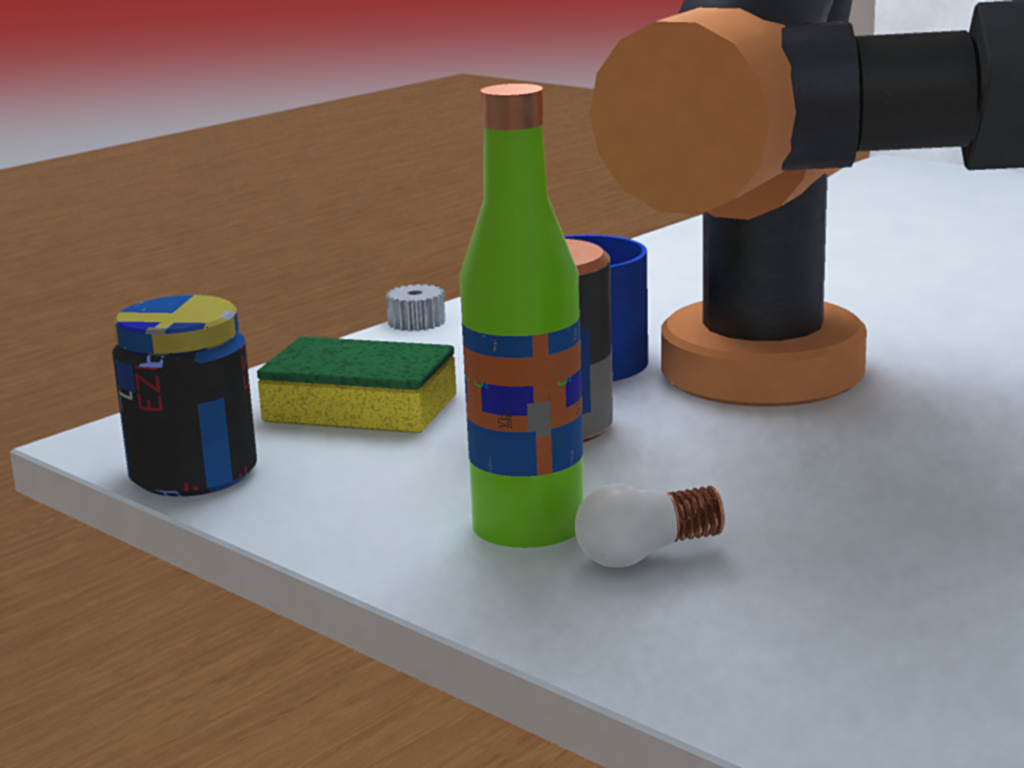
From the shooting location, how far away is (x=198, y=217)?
490.4 cm

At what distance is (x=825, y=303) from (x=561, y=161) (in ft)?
14.457

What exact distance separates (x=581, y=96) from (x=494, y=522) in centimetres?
588.0

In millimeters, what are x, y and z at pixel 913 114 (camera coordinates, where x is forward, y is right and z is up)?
(849, 210, 141)

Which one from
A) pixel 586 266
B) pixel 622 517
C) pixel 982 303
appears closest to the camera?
pixel 622 517

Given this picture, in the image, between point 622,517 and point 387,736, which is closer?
point 622,517

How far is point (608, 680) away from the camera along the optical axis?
0.710 m

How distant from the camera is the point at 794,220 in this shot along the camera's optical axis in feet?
3.278

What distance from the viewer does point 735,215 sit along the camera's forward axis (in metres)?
0.985

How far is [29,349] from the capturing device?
376.4 cm

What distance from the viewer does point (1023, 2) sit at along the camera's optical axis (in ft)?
2.770

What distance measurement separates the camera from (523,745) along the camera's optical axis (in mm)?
2120

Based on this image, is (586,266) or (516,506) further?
(586,266)

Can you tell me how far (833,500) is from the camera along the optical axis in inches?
34.55

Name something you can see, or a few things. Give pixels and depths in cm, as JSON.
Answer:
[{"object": "bulb", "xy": [644, 521], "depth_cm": 79.3}, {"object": "bottle", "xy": [521, 339], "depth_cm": 79.9}]

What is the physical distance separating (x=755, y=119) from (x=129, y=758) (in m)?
1.580

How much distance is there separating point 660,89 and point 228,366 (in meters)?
0.281

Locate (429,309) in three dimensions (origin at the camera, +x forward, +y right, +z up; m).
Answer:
(1.183, -0.060, 0.054)
